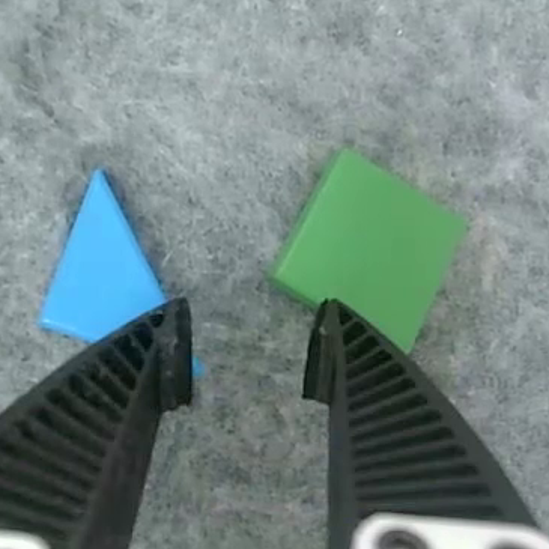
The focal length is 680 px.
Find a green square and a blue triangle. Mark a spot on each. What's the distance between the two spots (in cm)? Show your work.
Green square: at (369, 245), depth ~ 15.3 cm
Blue triangle: at (103, 274), depth ~ 14.0 cm
Difference across the image ~ 5.8 cm
Depth difference = 15.3 - 14.0 = 1.3 cm
Total distance = sqrt(difference across the image**2 + depth difference**2) = sqrt(5.8**2 + 1.3**2) = 5.9 cm
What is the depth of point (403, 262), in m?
0.15
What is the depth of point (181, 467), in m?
0.14
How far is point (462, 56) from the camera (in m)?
0.18
